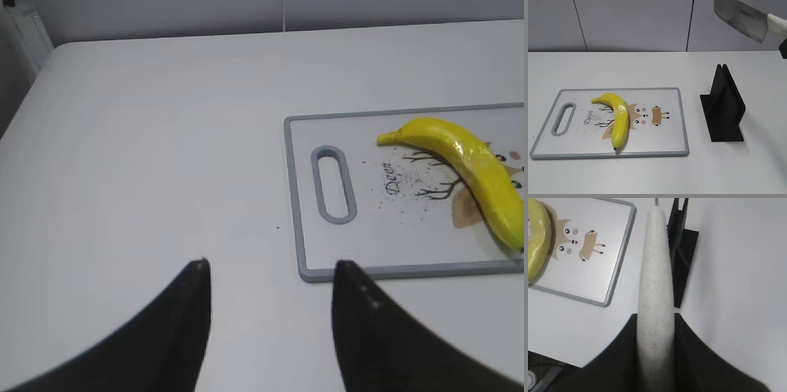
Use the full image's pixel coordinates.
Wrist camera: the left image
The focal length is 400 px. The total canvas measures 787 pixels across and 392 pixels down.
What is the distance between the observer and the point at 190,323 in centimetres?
9.5

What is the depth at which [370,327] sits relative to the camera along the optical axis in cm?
8.3

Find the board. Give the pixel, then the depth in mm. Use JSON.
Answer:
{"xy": [299, 238], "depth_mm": 405}

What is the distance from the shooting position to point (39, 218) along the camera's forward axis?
44.1 cm

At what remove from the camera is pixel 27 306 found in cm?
37.7

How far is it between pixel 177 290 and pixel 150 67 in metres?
0.574

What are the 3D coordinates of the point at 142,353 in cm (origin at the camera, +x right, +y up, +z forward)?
(-2.1, -3.0, 7.1)

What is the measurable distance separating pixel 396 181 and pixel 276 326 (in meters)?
0.207

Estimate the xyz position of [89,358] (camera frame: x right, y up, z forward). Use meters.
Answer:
(-0.030, -0.030, 0.070)

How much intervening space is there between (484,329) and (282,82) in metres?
0.390

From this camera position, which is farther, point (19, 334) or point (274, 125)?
point (274, 125)

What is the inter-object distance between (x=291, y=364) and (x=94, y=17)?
61.0 centimetres

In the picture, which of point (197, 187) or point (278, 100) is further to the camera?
point (278, 100)

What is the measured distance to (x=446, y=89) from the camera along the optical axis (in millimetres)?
545

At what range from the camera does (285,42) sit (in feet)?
2.099

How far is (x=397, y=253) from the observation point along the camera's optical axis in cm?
38.8

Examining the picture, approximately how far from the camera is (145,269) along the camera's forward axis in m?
0.395

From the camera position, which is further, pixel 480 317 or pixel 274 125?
pixel 274 125
